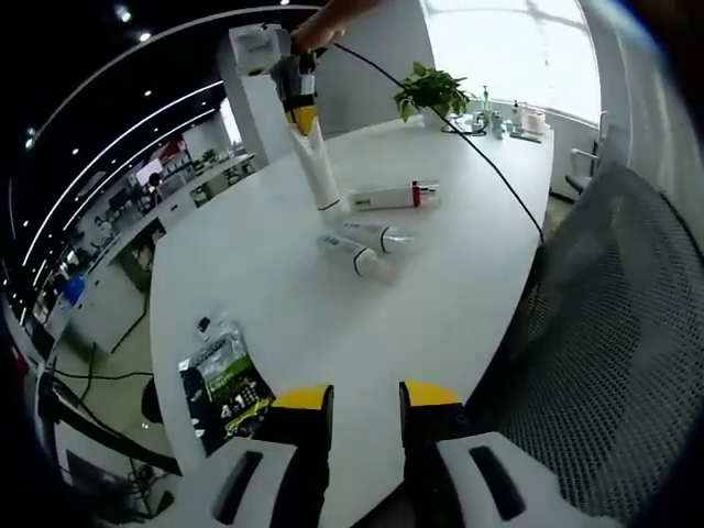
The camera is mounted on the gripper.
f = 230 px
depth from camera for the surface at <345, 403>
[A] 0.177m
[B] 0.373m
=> A
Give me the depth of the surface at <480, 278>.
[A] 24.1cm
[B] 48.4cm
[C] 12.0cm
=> A
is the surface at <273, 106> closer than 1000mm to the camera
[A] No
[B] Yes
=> A
